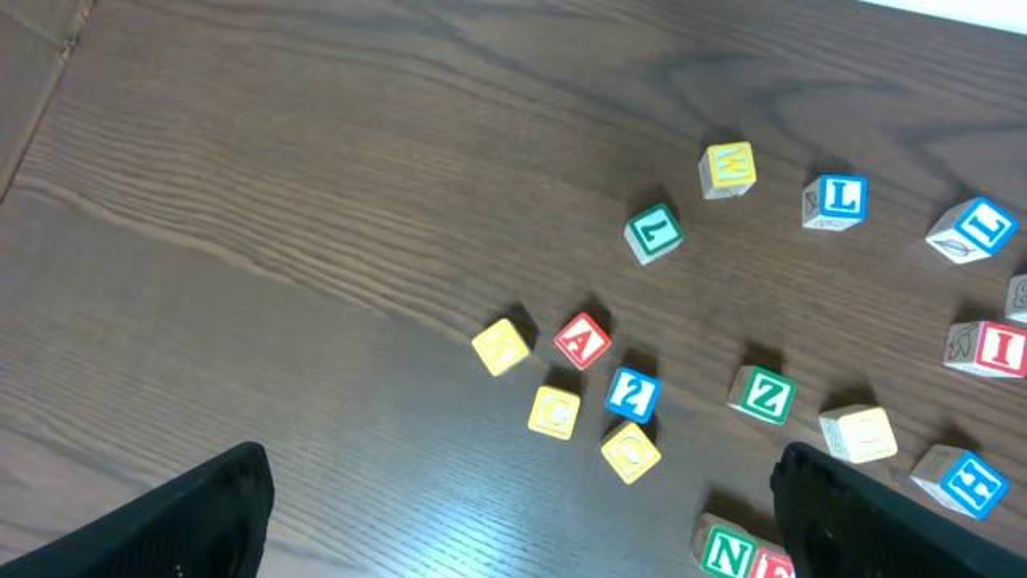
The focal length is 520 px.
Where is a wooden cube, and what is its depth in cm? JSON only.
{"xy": [986, 345], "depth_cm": 33.2}
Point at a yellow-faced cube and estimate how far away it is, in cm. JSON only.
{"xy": [633, 456], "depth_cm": 34.8}
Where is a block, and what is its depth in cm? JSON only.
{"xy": [971, 233], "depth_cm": 34.3}
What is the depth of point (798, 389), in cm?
36.9
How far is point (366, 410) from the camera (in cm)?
40.0
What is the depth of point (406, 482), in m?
0.389
